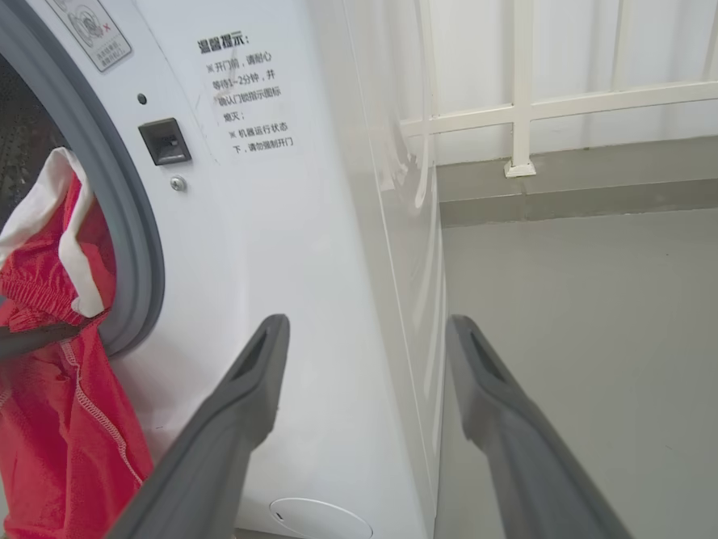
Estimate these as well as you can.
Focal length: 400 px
From this vantage point, how far off is the point at (x=346, y=206)? Reply in plain English.
Answer: About 16.9 centimetres from the camera.
How far back from the lens is the point at (x=185, y=14)? Reply in plain English.
Answer: Maybe 13.7 centimetres.
Who is nearer to the camera, the washing machine at (x=290, y=238) or the point at (x=173, y=368)? Reply in plain English.
Answer: the washing machine at (x=290, y=238)
how far away is the point at (x=352, y=231) from the camera in this shot
Reply in plain English.
Answer: It's about 17.5 centimetres away.
Which is farther away in this picture, the point at (x=224, y=142) or the point at (x=212, y=183)? Reply in plain English.
Answer: The point at (x=212, y=183) is further away.
What is the depth value of the point at (x=530, y=351)? Reply in plain English.
Answer: 60.7 centimetres.
Can you estimate how far the point at (x=530, y=351) is from the point at (x=212, y=183)? Reply in plain English.
Answer: Around 55.5 centimetres.
